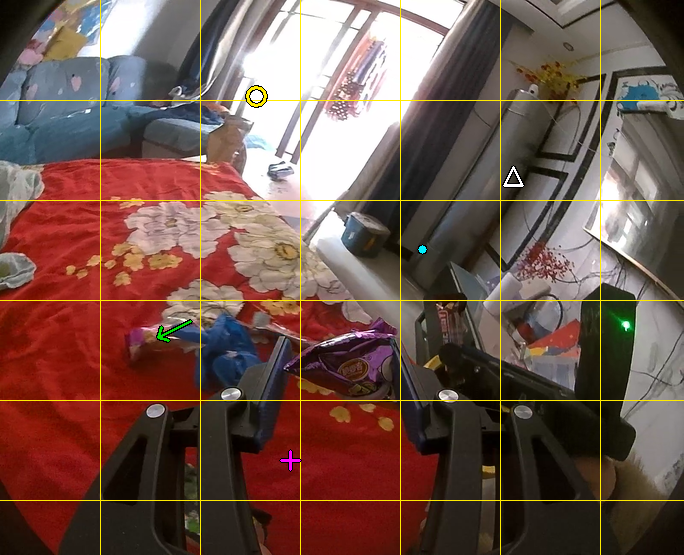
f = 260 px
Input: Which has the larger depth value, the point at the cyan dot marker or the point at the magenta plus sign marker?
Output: point at the cyan dot marker
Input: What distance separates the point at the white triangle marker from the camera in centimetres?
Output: 151.2
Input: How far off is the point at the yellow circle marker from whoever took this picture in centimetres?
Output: 206.7
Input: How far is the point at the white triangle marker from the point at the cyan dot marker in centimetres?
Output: 94.0
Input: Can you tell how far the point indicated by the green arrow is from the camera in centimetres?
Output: 17.3
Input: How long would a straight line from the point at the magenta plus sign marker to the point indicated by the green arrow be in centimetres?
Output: 14.3
